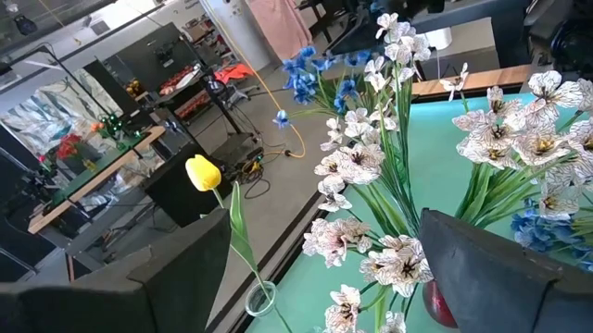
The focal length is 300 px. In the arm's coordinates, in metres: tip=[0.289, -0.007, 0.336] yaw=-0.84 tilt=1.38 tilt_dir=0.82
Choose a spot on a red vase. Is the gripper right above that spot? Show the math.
Red vase: pixel (435, 303)
Where the gripper would land: below the image
Error right in the image ~ 0.031 m
Error up in the image ~ 0.143 m
Image right, in the arm's axes = (cos(yaw), sin(yaw)) = (cos(-0.84), sin(-0.84)) = (0.667, -0.745)
Image up, in the arm's axes = (-sin(yaw), cos(yaw)) = (0.745, 0.667)
Move = error right * image right + error up * image up = 0.031 * (0.667, -0.745) + 0.143 * (0.745, 0.667) = (0.127, 0.072) m
Goal = tip + move = (0.289, -0.007) + (0.127, 0.072) = (0.416, 0.065) m
Distance to move = sqrt(0.127**2 + 0.072**2) = 0.146 m
Lined up (within 0.02 m)? 0.146 >= 0.02, so no
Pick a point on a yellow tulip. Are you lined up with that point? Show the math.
Yellow tulip: pixel (205, 175)
Where the gripper would land: below the image
Error right in the image ~ -0.166 m
Error up in the image ~ 0.221 m
Image right, in the arm's axes = (cos(yaw), sin(yaw)) = (cos(-0.84), sin(-0.84)) = (0.667, -0.745)
Image up, in the arm's axes = (-sin(yaw), cos(yaw)) = (0.745, 0.667)
Move = error right * image right + error up * image up = -0.166 * (0.667, -0.745) + 0.221 * (0.745, 0.667) = (0.054, 0.271) m
Goal = tip + move = (0.289, -0.007) + (0.054, 0.271) = (0.343, 0.264) m
Distance to move = sqrt(0.054**2 + 0.271**2) = 0.276 m
Lined up (within 0.02 m)? 0.276 >= 0.02, so no
